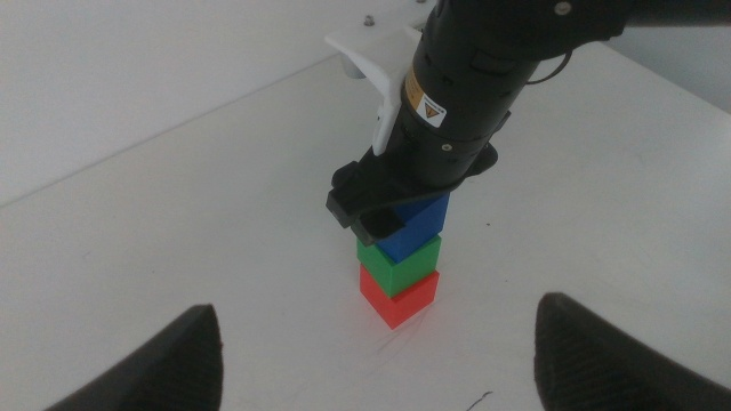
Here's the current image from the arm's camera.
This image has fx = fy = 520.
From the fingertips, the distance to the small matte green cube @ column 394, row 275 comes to 29.0 centimeters.
